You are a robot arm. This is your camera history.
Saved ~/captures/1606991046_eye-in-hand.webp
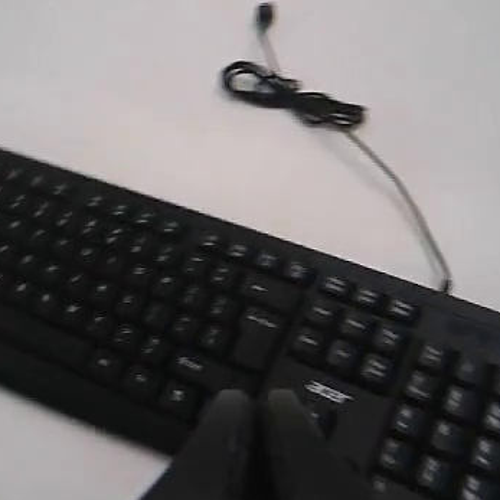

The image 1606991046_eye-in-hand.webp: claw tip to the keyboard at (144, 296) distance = 30 cm
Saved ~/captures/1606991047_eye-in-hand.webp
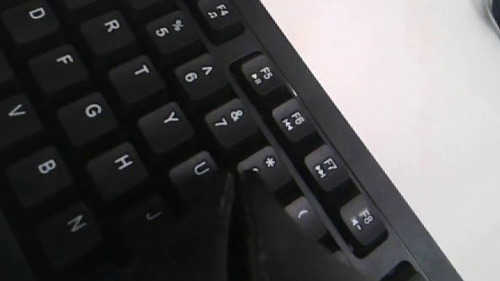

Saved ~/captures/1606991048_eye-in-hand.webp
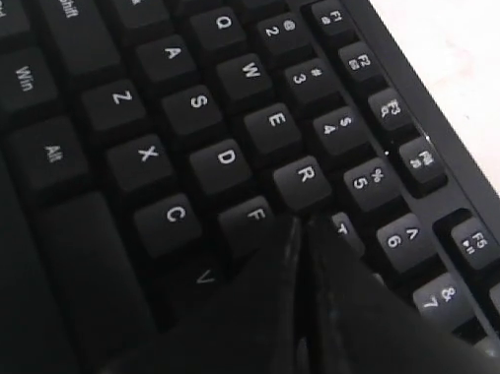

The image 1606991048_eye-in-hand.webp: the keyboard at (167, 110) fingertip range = 6 cm
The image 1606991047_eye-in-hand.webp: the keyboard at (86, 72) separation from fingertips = 7 cm
